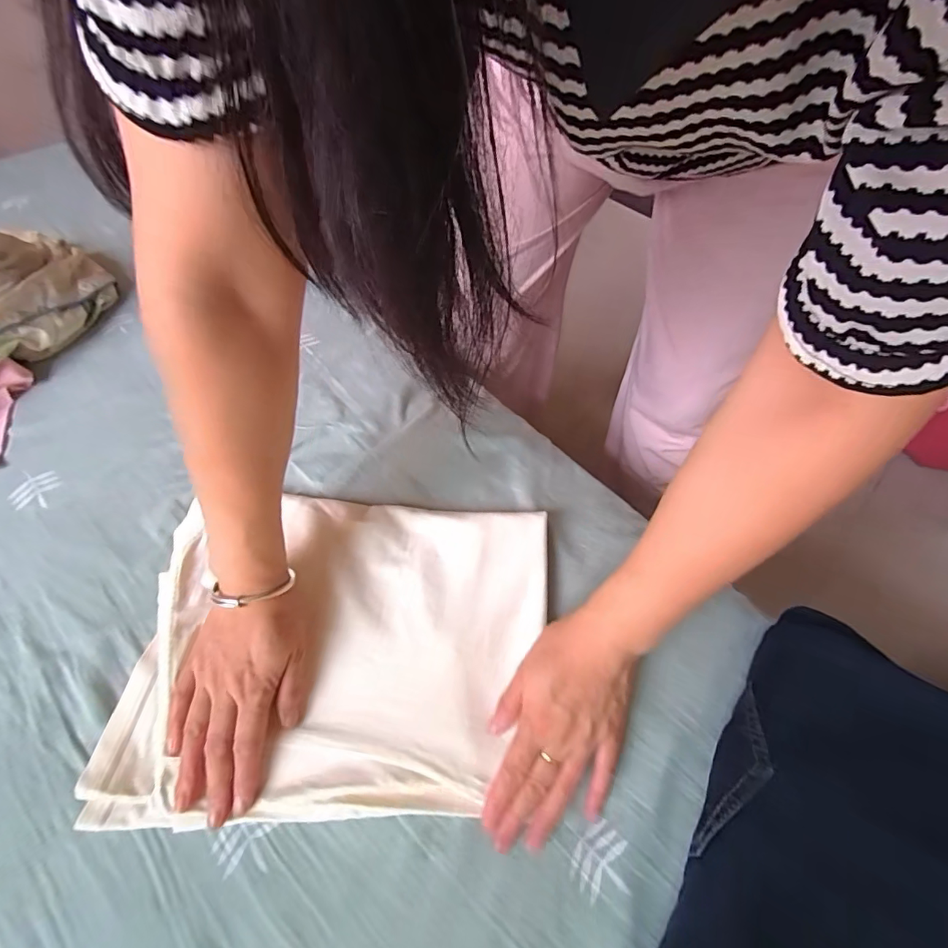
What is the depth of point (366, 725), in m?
0.367
